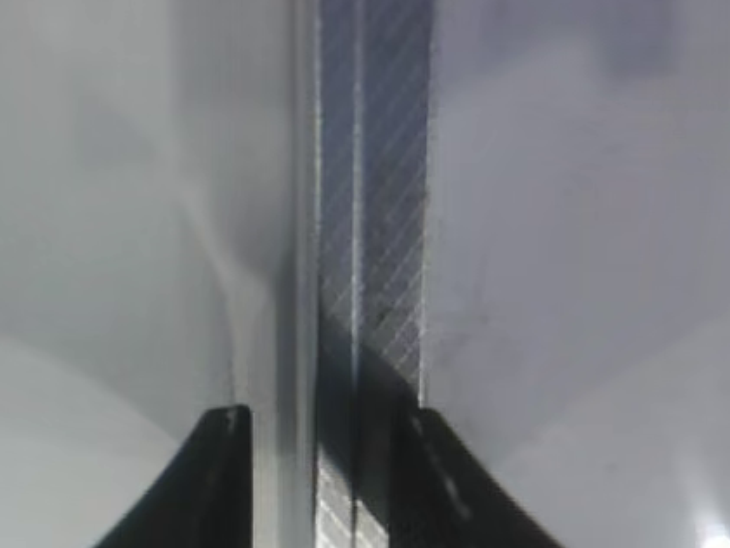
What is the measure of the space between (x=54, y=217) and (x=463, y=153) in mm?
55

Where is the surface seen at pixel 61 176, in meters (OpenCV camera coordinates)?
(-0.040, -0.013, 0.111)

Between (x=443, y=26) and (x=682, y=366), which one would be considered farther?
(x=682, y=366)

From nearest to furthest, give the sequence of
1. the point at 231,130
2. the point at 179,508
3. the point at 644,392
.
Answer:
the point at 179,508 < the point at 231,130 < the point at 644,392

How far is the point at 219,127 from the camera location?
0.108 meters

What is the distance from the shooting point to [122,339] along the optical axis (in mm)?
118

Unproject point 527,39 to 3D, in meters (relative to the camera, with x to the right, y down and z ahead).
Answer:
(0.021, -0.030, 0.110)

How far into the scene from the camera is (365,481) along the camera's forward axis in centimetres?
12.0

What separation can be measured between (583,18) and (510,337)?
0.143ft

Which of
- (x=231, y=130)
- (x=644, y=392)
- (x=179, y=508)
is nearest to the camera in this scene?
(x=179, y=508)

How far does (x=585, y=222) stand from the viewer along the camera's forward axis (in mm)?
120

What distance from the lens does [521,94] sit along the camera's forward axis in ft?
0.368

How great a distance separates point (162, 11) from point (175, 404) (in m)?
0.055

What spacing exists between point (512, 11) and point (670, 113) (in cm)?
2.7

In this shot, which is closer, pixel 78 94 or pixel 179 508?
pixel 179 508

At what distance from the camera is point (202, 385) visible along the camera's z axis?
11.9cm

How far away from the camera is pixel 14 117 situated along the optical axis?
0.353ft

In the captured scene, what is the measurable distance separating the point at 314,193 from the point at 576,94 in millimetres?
37

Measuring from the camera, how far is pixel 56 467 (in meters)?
0.121

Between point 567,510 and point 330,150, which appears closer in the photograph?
point 330,150

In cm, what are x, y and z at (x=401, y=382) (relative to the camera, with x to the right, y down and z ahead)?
(0.5, 1.5, 11.7)

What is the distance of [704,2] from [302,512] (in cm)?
8.8

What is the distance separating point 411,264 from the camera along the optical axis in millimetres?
114
